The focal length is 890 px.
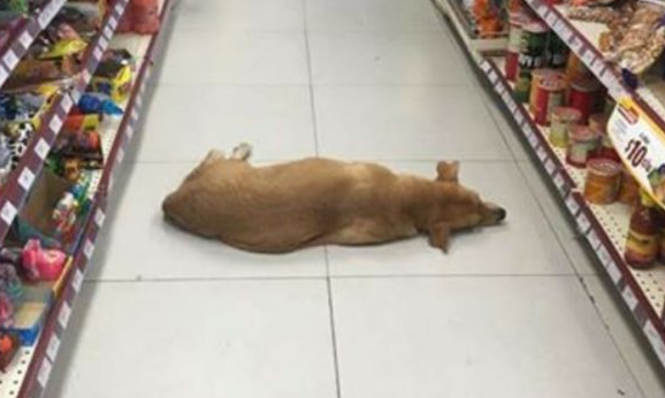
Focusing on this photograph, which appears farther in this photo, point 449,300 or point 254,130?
point 254,130

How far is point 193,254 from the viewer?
272 cm

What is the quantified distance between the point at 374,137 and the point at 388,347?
4.32 ft

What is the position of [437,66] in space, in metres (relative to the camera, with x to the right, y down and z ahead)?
(0.51, -0.64, 4.31)

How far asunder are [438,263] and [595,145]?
2.13 feet

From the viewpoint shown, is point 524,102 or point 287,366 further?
point 524,102

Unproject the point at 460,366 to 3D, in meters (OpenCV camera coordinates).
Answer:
(0.33, 0.43, 2.32)

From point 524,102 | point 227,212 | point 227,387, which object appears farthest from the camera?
point 524,102

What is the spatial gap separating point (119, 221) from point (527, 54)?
161cm

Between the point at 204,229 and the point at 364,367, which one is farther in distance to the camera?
the point at 204,229

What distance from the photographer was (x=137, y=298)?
2.54 m

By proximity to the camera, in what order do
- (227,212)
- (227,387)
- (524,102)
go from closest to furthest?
(227,387), (227,212), (524,102)

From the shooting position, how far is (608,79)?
8.23ft

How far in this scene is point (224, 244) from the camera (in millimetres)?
2754

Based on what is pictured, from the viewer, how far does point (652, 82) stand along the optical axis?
2.43m

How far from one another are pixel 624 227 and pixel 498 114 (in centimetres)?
130

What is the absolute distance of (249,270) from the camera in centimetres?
266

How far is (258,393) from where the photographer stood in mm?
2202

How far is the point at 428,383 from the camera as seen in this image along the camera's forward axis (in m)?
2.25

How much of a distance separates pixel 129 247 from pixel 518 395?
4.15 ft

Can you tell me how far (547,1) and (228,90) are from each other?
1.47 meters

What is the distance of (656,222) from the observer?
2357 millimetres

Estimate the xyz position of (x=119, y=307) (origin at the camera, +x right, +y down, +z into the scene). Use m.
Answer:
(-0.60, 0.30, 2.50)
